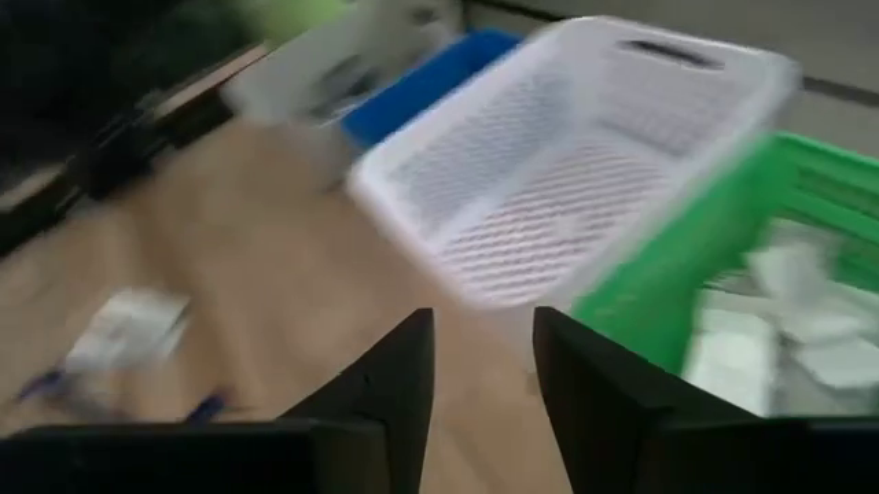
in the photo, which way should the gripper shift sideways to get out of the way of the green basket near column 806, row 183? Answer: left
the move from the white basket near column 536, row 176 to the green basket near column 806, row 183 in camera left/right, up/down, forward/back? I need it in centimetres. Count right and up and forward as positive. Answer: +11.5, -2.0, -11.0
